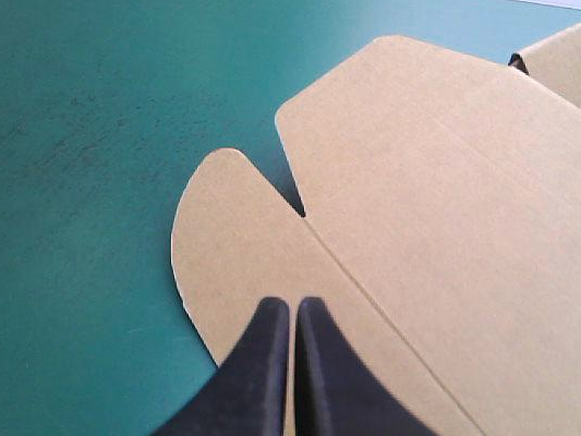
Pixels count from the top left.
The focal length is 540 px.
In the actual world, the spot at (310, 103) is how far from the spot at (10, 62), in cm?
Somewhere around 31.6 cm.
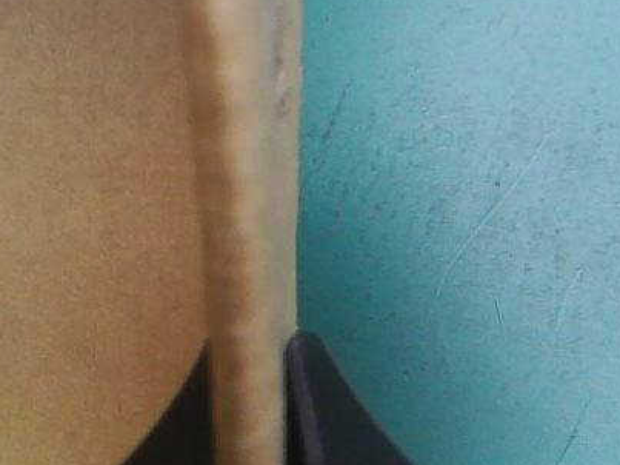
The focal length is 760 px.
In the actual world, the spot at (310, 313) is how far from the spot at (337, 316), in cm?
Somewhere around 1.3 cm.
